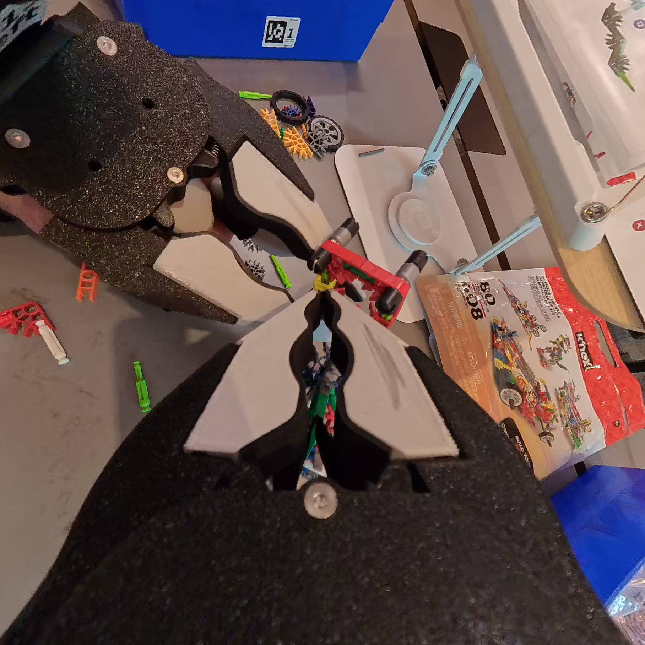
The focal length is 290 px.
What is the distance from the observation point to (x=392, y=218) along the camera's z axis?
33.4 cm

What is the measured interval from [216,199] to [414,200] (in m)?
0.276

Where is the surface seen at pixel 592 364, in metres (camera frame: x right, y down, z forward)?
(0.380, 0.058, 0.402)

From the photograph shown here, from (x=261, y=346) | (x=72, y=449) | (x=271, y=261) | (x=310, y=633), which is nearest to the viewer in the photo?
(x=310, y=633)

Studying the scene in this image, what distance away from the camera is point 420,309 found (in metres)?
0.322

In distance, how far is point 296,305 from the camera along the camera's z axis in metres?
0.116

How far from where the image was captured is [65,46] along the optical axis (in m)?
0.092

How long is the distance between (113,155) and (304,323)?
0.296ft

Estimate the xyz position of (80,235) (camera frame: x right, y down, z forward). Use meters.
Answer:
(-0.086, -0.031, 0.102)

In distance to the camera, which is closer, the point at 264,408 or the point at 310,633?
the point at 310,633

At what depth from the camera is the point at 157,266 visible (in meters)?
0.113

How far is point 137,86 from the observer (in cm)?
10.2

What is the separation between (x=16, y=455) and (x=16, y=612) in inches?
3.34

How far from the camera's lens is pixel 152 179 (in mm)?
106

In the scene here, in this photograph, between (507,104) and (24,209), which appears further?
(507,104)

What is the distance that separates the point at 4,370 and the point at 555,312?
1.898ft

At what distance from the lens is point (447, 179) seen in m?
0.399

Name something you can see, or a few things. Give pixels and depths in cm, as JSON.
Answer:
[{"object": "red connector", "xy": [22, 318], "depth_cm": 19.6}, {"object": "table", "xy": [55, 438], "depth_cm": 19.0}, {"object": "toy bag", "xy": [535, 364], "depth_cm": 35.8}, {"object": "loose green rods", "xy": [141, 386], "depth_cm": 20.8}]
